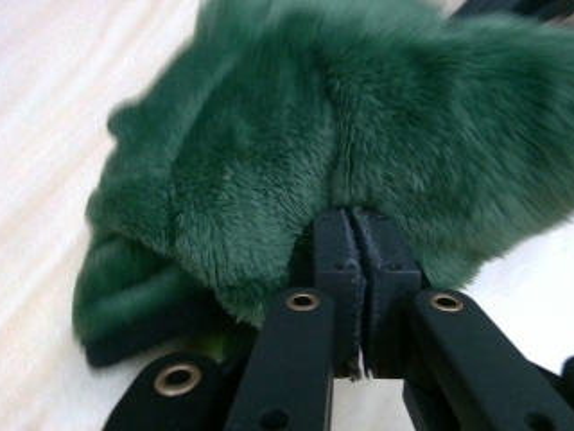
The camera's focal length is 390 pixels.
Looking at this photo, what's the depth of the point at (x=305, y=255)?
Roughly 10.0 cm from the viewpoint.
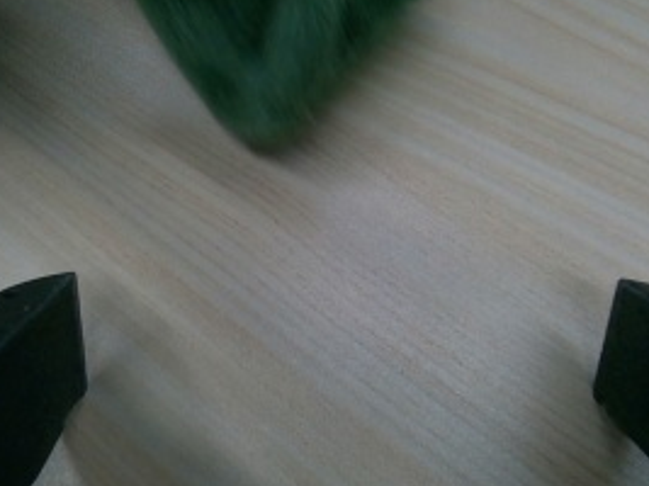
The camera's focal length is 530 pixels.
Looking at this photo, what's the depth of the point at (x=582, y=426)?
Roughly 9.6 cm from the viewpoint.
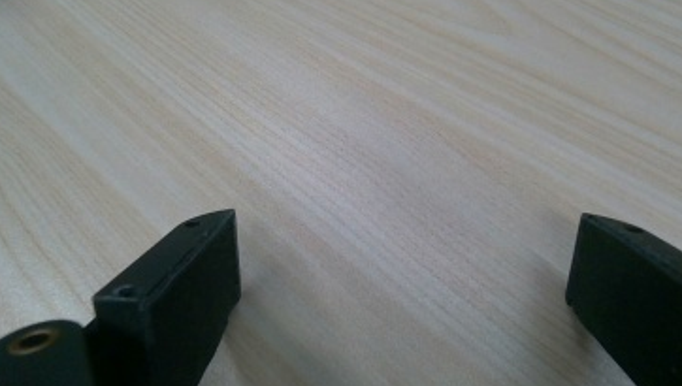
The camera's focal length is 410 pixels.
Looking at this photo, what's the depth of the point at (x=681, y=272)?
Roughly 6.1 cm from the viewpoint.
